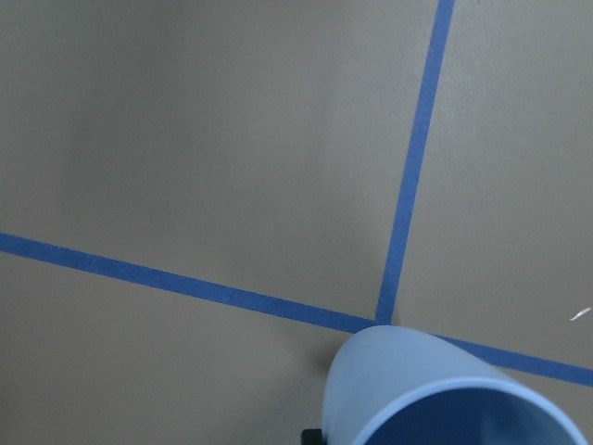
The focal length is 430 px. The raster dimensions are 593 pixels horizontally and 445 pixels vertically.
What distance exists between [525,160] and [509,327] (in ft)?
0.333

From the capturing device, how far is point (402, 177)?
256 mm

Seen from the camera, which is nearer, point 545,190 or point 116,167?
point 116,167

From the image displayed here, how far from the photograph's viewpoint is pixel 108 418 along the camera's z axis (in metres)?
0.234

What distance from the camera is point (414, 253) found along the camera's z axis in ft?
0.834

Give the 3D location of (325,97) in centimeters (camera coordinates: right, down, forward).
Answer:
(1.7, -7.5, 25.5)

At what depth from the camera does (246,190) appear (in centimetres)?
24.8

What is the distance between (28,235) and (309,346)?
6.60 inches

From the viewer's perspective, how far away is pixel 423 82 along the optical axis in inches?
10.27

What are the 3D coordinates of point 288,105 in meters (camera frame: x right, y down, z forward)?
(-0.005, -0.070, 0.253)

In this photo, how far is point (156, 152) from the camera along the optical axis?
245 millimetres

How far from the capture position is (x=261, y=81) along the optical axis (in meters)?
0.252

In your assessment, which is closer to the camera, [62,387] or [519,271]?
[62,387]

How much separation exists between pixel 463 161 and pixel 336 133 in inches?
3.10

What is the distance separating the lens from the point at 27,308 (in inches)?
9.21

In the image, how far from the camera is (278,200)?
249 millimetres

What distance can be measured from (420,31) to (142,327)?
0.782 feet

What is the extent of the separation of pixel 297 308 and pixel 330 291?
0.021 m

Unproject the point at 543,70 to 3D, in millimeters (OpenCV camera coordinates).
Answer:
(154, -96, 268)

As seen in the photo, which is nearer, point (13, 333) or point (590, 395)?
point (13, 333)

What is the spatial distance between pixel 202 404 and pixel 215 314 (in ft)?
0.163
